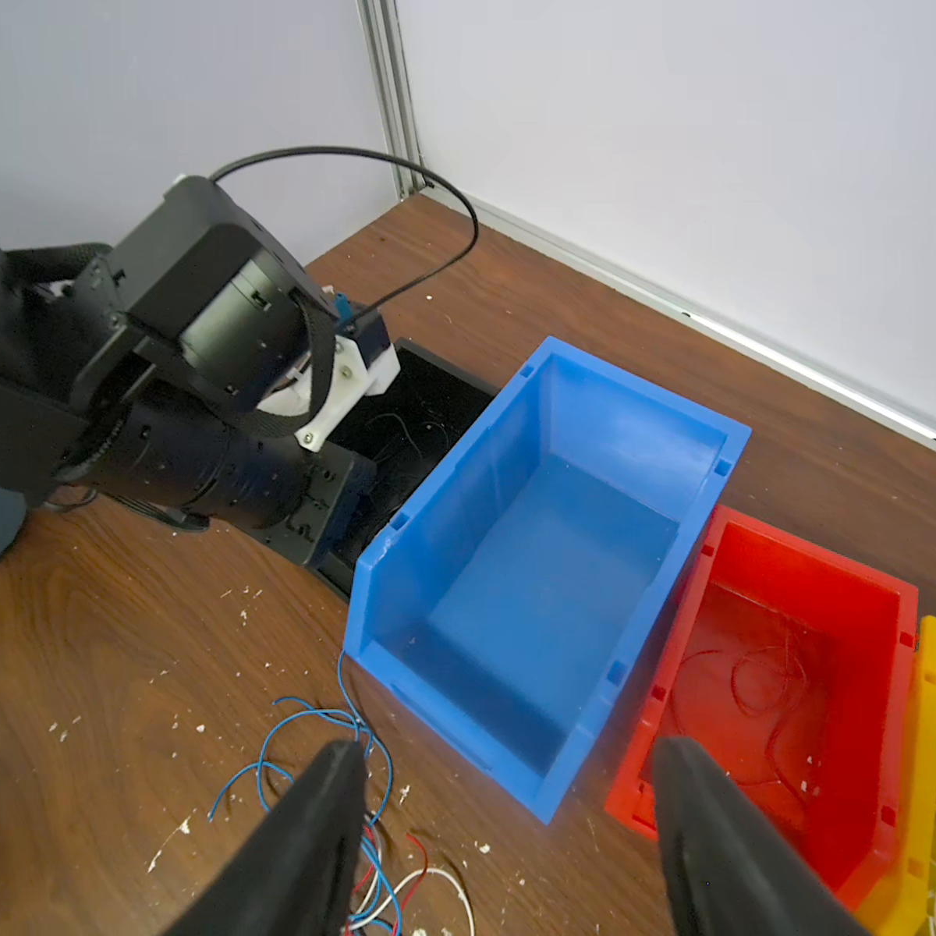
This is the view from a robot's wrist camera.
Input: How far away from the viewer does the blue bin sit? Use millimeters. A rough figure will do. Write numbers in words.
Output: Four hundred eighteen millimetres
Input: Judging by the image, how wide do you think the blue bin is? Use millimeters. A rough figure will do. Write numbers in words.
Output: One hundred fifty-five millimetres
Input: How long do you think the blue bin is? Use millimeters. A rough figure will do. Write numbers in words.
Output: Two hundred forty-nine millimetres
